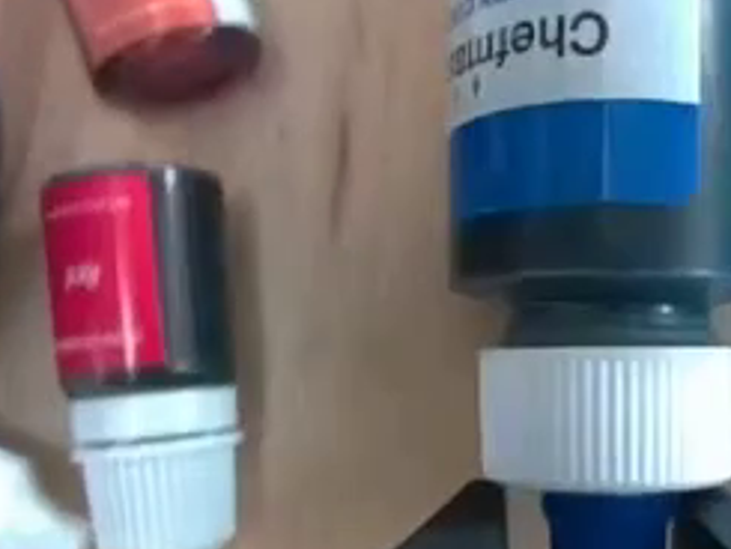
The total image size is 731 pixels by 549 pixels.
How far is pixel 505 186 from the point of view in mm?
91

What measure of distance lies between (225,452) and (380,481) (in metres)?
0.021

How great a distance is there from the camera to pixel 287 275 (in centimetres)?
12.1

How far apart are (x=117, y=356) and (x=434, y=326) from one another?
38mm

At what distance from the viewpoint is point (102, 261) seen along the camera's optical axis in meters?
0.104

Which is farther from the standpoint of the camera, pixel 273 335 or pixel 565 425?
pixel 273 335

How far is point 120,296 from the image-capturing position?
0.103 meters

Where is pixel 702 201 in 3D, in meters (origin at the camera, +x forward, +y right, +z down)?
(0.087, 0.031, -0.007)

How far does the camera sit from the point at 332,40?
12.5 cm

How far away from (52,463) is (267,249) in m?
0.035

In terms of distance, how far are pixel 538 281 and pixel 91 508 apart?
0.053m

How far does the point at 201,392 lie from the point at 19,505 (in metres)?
0.022

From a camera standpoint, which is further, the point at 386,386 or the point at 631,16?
the point at 386,386

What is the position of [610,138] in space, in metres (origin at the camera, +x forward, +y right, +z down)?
(0.086, 0.022, -0.012)

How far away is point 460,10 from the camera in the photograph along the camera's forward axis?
97mm

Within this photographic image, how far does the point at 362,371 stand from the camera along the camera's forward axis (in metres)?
0.120

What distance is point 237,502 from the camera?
0.356 ft

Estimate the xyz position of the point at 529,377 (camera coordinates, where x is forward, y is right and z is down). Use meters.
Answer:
(0.092, 0.016, 0.010)

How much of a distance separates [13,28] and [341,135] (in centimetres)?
4.0

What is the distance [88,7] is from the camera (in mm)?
108

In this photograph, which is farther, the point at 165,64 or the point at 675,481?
the point at 165,64
